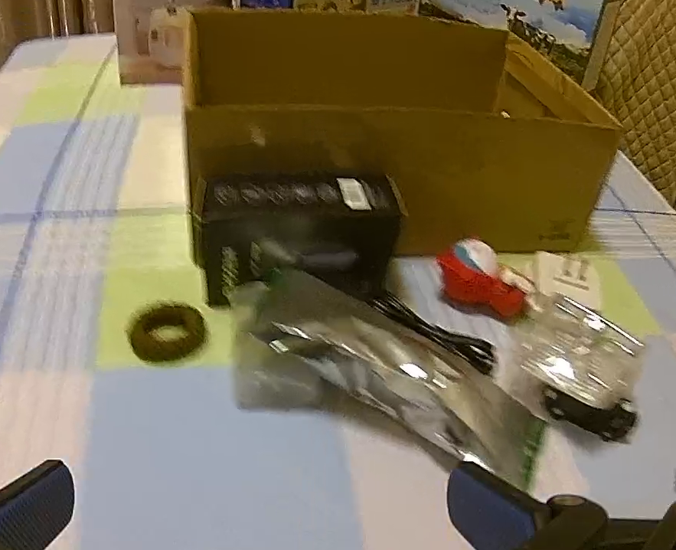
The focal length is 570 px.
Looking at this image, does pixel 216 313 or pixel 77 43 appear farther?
pixel 77 43

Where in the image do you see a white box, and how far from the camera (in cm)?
[171,4], 56.5 cm

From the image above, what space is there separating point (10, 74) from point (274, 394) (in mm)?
604

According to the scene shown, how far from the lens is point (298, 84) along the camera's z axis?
1.796ft

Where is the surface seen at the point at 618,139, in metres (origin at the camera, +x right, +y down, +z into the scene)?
(0.224, -0.110, 0.408)

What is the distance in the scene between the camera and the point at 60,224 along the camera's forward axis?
431mm

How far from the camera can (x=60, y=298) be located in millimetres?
369

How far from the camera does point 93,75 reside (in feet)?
2.110

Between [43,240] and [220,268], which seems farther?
[43,240]

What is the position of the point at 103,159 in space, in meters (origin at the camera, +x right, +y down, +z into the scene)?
(-0.219, -0.114, 0.506)

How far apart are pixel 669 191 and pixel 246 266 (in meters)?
1.062

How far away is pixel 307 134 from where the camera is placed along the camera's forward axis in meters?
0.356

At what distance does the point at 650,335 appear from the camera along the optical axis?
0.423m

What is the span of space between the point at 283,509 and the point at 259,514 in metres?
0.013

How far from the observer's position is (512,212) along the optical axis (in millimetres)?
440

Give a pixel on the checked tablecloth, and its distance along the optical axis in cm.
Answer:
(25, 272), 38.5 cm

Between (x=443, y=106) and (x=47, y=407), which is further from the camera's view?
(x=443, y=106)

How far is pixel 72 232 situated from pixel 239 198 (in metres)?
0.170

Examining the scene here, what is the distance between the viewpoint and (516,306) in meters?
0.396
